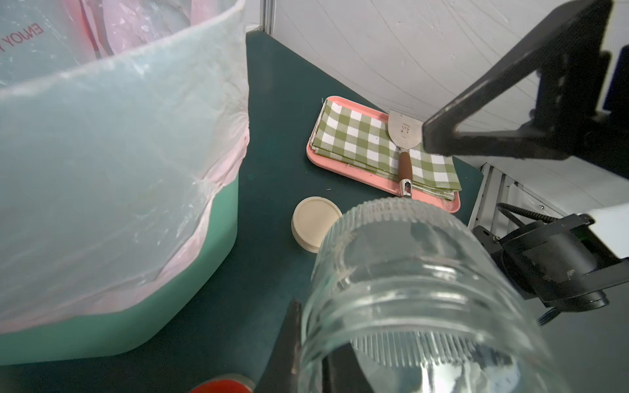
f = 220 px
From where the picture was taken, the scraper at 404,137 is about 19.0 inches away.
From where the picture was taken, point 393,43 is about 20.5 inches away.
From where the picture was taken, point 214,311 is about 9.9 inches away.
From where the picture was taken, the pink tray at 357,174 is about 16.0 inches away.
